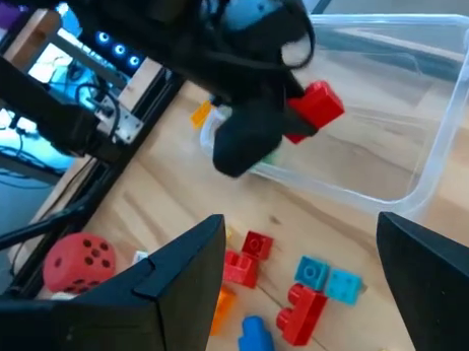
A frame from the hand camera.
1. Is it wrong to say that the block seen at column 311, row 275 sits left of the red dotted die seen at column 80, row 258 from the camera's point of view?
Yes.
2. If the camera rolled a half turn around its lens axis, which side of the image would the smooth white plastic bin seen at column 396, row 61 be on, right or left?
Left.
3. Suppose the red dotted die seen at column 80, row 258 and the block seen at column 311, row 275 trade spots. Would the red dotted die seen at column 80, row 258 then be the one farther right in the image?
Yes.
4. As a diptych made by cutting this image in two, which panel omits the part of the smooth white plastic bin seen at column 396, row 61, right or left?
Left.
